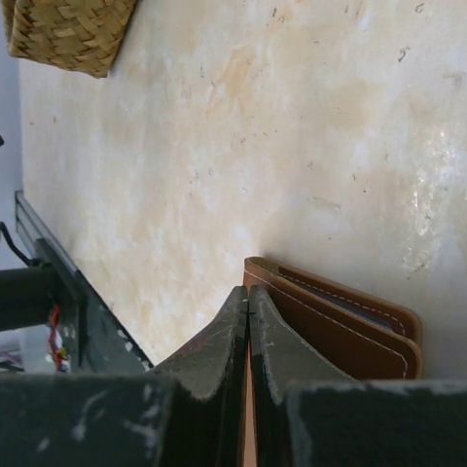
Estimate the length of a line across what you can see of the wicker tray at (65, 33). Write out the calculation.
True span ≈ 6.3 cm
Opposite edges: (7, 38), (122, 38)
Span in pixels = 122 − 7 = 115 px
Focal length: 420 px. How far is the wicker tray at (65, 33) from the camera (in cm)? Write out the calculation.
Depth = focal length × true span ÷ span in pixels = 420 × 6.3 ÷ 115 = 23.0 cm
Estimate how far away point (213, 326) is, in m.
0.104
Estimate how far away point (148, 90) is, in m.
0.244
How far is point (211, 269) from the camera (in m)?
0.202
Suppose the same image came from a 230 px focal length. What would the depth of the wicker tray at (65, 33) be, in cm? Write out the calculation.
Depth = focal length × true span ÷ span in pixels = 230 × 6.3 ÷ 115 = 12.6 cm
